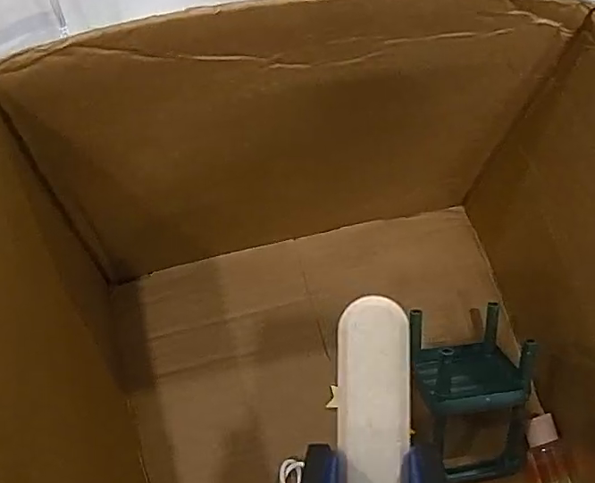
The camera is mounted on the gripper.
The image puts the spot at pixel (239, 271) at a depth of 36.5 centimetres.
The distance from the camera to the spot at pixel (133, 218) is 29.6 centimetres.
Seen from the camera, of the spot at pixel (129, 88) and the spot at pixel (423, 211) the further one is the spot at pixel (423, 211).
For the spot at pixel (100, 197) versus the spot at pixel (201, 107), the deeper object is the spot at pixel (100, 197).
